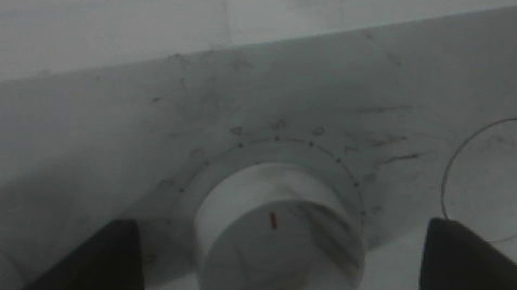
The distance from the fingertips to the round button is 63 millimeters.
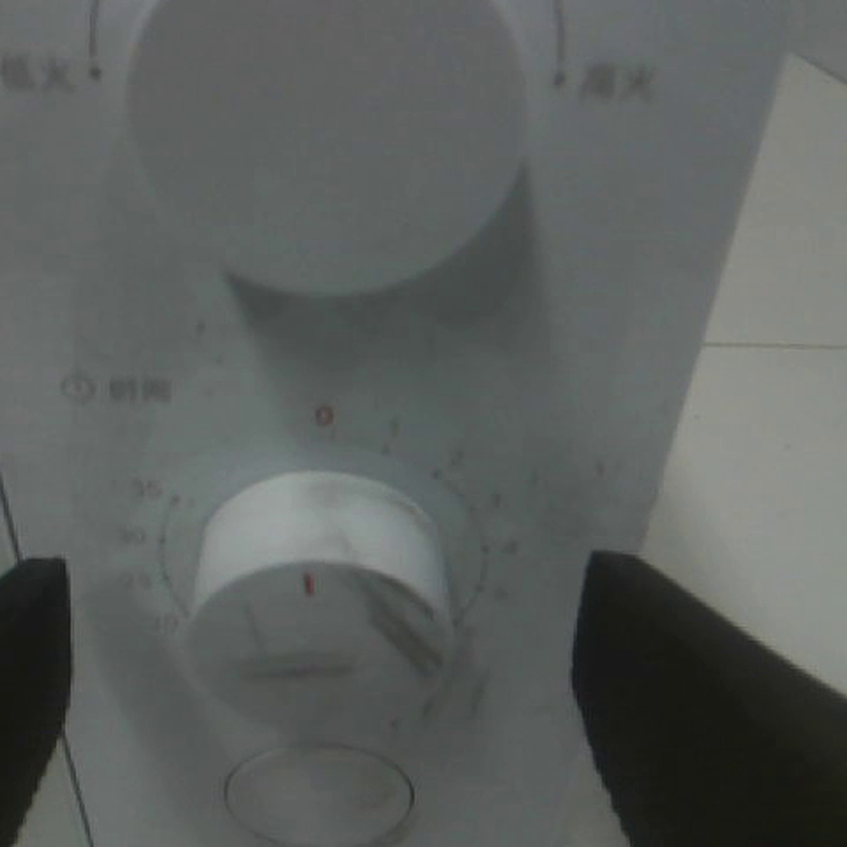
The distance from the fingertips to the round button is 66 millimeters.
